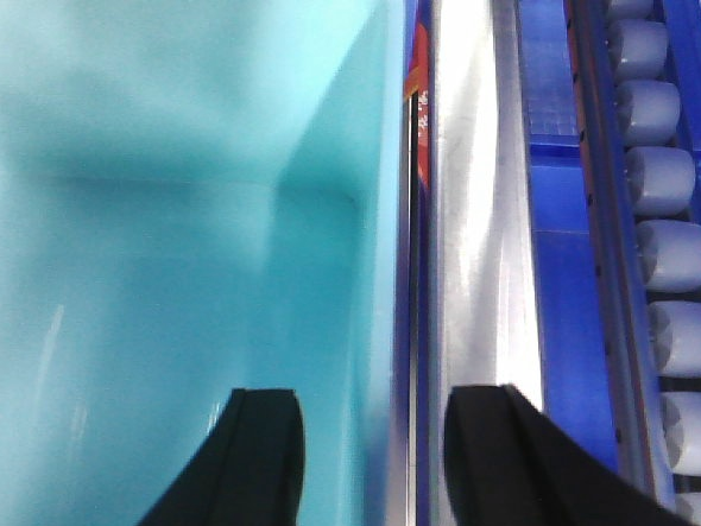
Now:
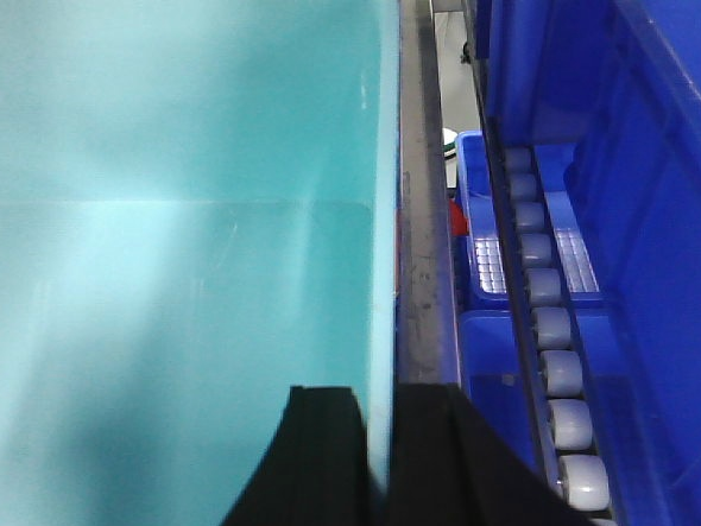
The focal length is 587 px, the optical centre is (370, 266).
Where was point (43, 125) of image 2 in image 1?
out of view
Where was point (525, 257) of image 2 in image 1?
[631, 119]
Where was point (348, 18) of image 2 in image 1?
out of view
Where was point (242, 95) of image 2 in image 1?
out of view
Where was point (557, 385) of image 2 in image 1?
[683, 365]
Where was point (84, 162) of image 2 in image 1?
out of view
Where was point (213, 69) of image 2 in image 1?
out of view
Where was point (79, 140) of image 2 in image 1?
out of view
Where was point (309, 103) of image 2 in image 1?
out of view
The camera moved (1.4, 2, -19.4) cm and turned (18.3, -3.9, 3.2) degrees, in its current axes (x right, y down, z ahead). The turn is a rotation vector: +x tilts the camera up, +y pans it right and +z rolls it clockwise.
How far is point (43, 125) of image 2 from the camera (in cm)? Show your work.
Same point in image 1: out of view, so can't triangulate
Estimated depth: about 22.2 cm
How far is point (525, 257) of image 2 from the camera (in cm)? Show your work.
Same point in image 1: (631, 119)
Lens distortion: small
With the camera's turn undone = (631, 119) rotated by (-18.3, 3.9, -3.2) degrees = (668, 292)
Parallax in x = 668 - 525 = 143 px
Pixels from centre = 668 - 370 = 298 px
Depth = (focal length * move right - pixels from centre * move ahead) / parallax = (587 * 1.4 - 298 * (-19.4)) / 143 = (821.8 - (-5781.2)) / 143 = 6603 / 143 = 46.2 cm
